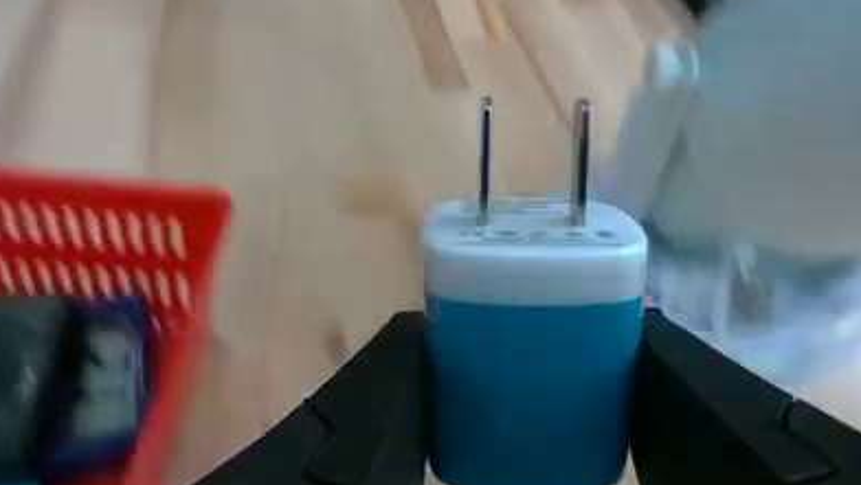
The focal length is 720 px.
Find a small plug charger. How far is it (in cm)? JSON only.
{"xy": [530, 356], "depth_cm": 9.0}
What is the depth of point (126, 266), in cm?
25.7
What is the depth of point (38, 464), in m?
0.204
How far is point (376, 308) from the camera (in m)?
0.293
